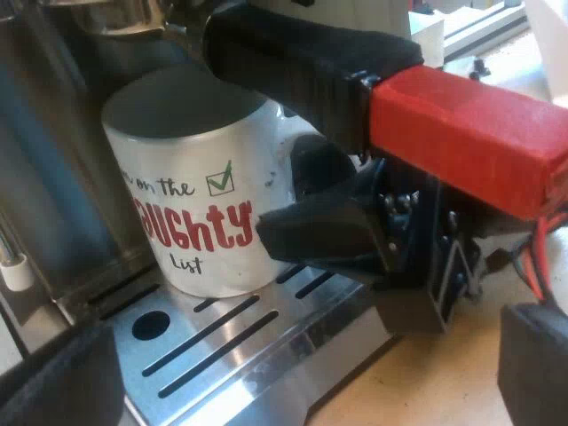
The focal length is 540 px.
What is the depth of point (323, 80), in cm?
13.8
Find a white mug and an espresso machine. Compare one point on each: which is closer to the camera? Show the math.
White mug: pixel (200, 144), depth ≈ 21.5 cm
Espresso machine: pixel (255, 358), depth ≈ 24.3 cm
Depths: 21.5 < 24.3
Answer: white mug
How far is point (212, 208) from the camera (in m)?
0.235
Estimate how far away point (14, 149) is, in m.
0.244
